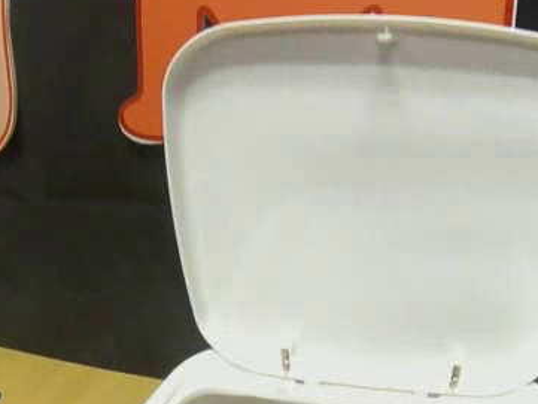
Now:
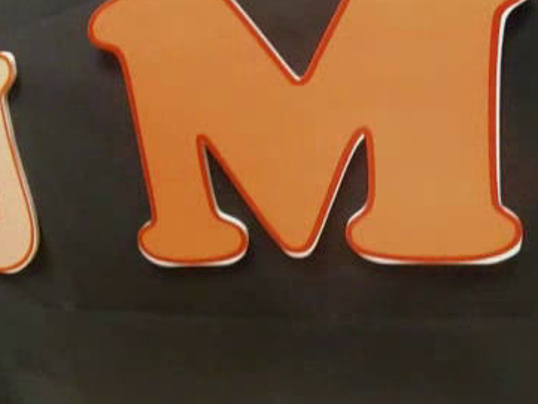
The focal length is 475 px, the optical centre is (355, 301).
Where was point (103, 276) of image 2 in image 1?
[77, 161]
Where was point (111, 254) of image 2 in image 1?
[88, 135]
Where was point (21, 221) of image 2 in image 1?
[0, 105]
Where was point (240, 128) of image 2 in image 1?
[245, 1]
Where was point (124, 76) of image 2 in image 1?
out of view
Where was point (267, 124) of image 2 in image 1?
[274, 1]
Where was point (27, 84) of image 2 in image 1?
out of view
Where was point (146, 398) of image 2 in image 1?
[106, 307]
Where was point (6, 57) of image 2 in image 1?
out of view
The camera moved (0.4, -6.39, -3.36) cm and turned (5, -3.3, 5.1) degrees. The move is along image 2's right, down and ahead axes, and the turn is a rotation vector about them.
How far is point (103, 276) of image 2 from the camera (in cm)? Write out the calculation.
Same point in image 1: (77, 161)
Lens distortion: too large to triangulate
Estimated depth ≈ 45.0 cm
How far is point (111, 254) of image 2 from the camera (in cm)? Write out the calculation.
Same point in image 1: (88, 135)
Lens distortion: too large to triangulate
Estimated depth ≈ 43.0 cm
